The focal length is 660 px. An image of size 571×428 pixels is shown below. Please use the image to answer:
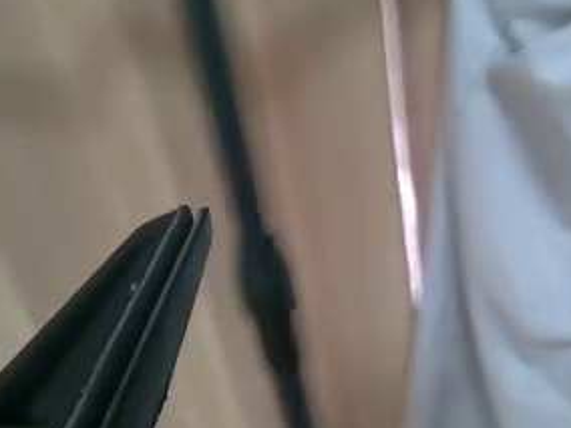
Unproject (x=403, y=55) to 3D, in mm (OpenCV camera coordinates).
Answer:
(115, -154, 632)

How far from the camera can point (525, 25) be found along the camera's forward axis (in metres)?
0.41

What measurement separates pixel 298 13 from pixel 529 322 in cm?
35.2

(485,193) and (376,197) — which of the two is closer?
(485,193)

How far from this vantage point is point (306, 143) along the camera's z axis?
0.68m

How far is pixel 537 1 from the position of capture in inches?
15.78

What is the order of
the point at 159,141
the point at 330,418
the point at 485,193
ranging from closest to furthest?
the point at 485,193 → the point at 159,141 → the point at 330,418

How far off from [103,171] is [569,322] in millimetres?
466

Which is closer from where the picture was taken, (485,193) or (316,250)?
(485,193)

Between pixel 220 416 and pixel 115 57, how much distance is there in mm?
469

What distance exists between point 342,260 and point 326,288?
0.135 feet

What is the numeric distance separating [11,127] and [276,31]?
26.1 cm

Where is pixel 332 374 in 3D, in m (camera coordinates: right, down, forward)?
(0.063, 0.215, 0.862)

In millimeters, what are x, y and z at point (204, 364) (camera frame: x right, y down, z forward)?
(-95, 181, 793)

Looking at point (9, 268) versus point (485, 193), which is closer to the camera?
point (485, 193)

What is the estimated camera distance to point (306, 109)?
0.66 m

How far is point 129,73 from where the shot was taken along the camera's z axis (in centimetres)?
62.4

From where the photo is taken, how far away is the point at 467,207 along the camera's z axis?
51.0cm

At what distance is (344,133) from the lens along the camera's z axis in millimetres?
675

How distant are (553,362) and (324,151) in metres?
0.32

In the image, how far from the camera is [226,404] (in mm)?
840

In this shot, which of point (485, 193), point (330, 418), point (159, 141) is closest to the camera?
point (485, 193)

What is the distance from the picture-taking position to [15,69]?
2.040 feet
